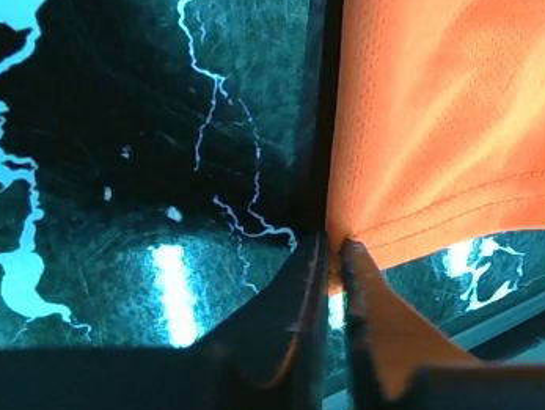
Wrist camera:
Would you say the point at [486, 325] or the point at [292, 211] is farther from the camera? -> point at [486, 325]
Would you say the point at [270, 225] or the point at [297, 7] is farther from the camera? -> point at [270, 225]
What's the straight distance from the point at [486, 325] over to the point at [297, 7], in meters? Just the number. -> 0.162
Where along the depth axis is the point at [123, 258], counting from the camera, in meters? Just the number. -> 0.131
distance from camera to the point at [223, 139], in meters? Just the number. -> 0.125
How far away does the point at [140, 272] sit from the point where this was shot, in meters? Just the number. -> 0.136
